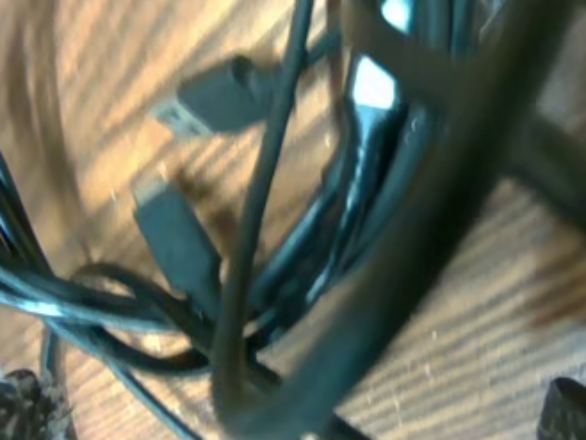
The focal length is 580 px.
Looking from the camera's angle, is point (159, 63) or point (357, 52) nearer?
point (357, 52)

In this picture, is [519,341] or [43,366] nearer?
[519,341]

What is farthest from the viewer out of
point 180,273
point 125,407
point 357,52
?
point 125,407

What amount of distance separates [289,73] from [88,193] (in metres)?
0.076

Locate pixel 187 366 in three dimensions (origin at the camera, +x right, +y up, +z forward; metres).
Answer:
(-0.027, -0.038, 0.153)

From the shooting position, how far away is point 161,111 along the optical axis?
0.467 ft

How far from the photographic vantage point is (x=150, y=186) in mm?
152

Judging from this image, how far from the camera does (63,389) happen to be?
203 millimetres

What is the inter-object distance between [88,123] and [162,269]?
0.045m

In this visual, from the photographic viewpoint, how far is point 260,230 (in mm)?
139

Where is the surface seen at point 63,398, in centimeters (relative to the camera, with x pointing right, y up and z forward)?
(-8.0, -6.2, 20.5)

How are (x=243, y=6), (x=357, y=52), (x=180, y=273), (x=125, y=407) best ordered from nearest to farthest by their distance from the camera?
1. (x=357, y=52)
2. (x=243, y=6)
3. (x=180, y=273)
4. (x=125, y=407)

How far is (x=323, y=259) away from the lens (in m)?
0.125

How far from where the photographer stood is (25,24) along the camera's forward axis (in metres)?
0.155

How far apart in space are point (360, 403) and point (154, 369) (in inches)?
2.19

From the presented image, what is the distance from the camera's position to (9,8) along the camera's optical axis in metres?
0.156

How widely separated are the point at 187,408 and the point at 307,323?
58mm

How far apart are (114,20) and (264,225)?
0.062 metres

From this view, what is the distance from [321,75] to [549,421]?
0.253ft

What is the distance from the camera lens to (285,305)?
0.437ft

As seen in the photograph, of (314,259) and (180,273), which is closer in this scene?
(314,259)

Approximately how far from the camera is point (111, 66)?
0.477 ft

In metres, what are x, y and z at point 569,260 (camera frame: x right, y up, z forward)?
(0.052, -0.008, 0.108)
